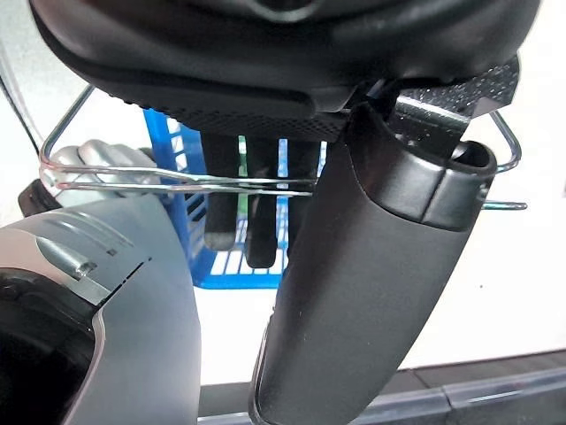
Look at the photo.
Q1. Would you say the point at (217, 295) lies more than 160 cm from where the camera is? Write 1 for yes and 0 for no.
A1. 0

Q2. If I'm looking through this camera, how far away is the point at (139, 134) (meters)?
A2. 0.594 m

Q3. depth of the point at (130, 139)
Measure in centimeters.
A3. 59.3 cm

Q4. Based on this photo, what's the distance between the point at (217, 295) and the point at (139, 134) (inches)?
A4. 15.5 in

